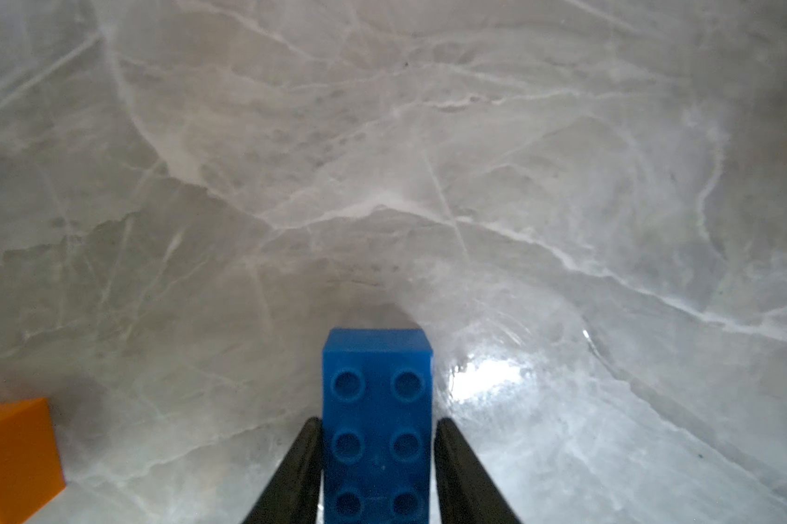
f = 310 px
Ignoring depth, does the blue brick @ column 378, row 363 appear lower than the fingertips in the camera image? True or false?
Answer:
false
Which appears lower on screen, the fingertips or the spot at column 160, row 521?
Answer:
the spot at column 160, row 521
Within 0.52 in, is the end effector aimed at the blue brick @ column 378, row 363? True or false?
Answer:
false
